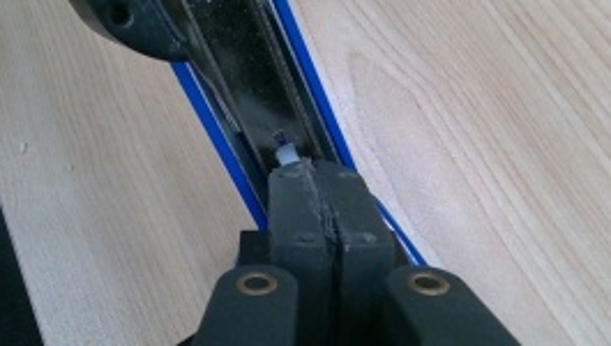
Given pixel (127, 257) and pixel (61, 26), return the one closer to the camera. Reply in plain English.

Between pixel (127, 257) and pixel (61, 26), the one closer to the camera is pixel (127, 257).

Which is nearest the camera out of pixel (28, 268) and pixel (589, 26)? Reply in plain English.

Comparing pixel (28, 268) and pixel (589, 26), the smaller distance from the camera belongs to pixel (28, 268).

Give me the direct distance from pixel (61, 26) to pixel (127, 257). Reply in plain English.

Measured in 3D, the distance from pixel (61, 26) to pixel (127, 257) is 9.0 centimetres.

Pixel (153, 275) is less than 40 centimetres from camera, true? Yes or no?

yes

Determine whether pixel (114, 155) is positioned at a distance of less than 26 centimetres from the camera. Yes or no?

yes

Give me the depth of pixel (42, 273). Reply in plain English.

Pixel (42, 273) has a depth from the camera of 14.8 centimetres.

